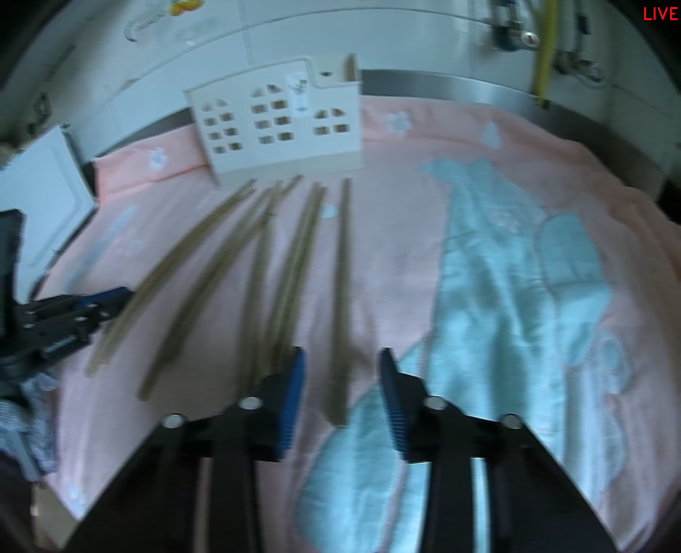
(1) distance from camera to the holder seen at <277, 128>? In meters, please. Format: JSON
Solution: {"result_m": 0.238}
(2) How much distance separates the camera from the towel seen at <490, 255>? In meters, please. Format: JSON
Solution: {"result_m": 0.177}
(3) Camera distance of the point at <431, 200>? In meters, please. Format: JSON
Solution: {"result_m": 0.234}
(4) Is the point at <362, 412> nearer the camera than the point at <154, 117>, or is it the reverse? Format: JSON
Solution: {"result": "point at <362, 412>"}
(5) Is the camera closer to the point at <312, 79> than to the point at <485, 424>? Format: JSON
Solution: {"result": false}
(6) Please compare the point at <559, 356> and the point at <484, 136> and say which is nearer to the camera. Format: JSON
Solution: {"result": "point at <559, 356>"}
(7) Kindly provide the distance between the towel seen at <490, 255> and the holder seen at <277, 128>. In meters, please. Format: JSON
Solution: {"result_m": 0.243}
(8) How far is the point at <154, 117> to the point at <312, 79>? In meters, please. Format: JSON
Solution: {"result_m": 0.363}
